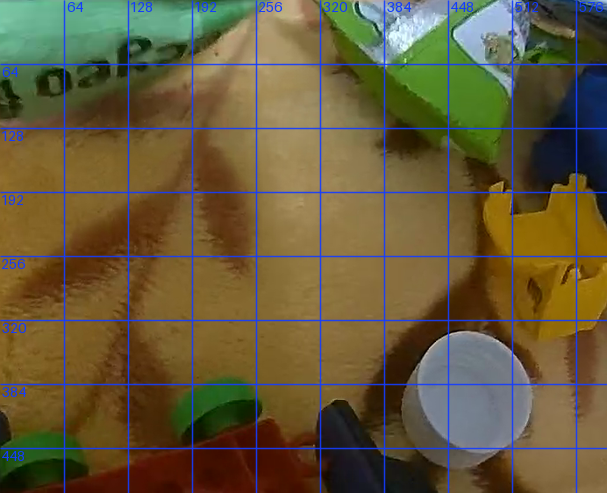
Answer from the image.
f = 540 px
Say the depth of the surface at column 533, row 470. 13.1 cm
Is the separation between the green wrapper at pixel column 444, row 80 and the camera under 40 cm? Yes
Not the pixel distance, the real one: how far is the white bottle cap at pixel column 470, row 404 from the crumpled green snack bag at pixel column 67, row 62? 12.1 cm
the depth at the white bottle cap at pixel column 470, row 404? 12.2 cm
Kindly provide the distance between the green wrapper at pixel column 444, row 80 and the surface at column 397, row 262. 5.6 cm
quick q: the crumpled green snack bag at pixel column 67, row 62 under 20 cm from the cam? Yes
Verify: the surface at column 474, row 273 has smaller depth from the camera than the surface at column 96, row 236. No
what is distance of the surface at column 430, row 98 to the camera 15.3 cm
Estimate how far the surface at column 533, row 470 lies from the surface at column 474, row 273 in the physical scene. 6.2 cm
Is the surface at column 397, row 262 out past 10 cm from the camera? Yes
